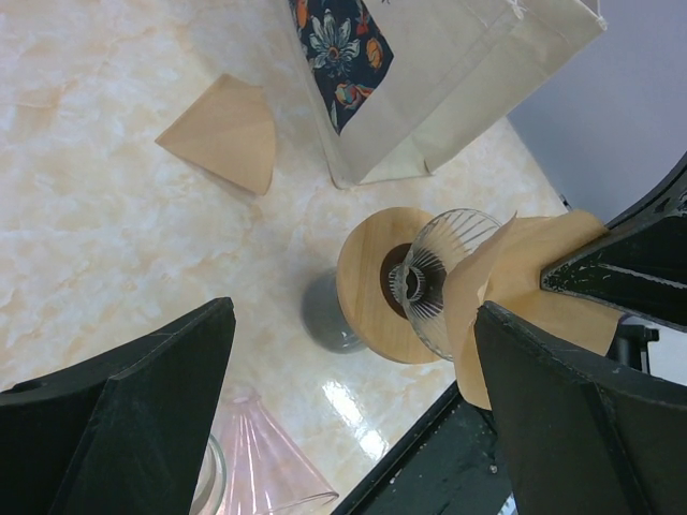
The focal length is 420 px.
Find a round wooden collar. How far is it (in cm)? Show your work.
Location: (380, 326)
Edge pixels: (383, 210), (389, 359)
Apparent span = √((389 − 383)² + (359 − 210)²) = 149 px
Real span ≈ 11.1 cm
Depth = focal length × real span ÷ apparent span = 420 × 11.1 ÷ 149 = 31.3 cm
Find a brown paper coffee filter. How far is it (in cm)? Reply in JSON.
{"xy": [535, 241], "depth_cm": 24.1}
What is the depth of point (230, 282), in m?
0.400
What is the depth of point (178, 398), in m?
0.104
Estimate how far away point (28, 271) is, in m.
0.334
